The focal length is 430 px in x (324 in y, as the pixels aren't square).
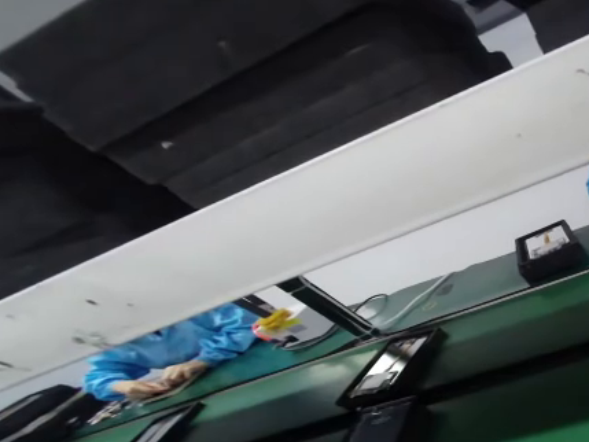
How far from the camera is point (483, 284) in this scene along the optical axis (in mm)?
1082

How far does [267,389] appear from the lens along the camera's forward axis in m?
1.428

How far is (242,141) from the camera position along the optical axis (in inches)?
10.35

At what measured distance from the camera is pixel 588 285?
765 mm

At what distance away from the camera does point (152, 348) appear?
81.84 inches

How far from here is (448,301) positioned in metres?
1.121

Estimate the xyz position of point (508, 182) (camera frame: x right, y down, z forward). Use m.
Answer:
(0.076, -0.031, 0.197)

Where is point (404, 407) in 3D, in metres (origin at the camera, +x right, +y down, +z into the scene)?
(0.105, 0.385, 0.732)

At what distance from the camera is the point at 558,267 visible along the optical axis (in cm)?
89.1

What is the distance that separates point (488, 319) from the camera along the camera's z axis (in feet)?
2.937

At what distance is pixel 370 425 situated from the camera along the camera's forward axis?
2.484 ft

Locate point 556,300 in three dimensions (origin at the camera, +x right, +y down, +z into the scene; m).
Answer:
(0.412, 0.160, 0.788)
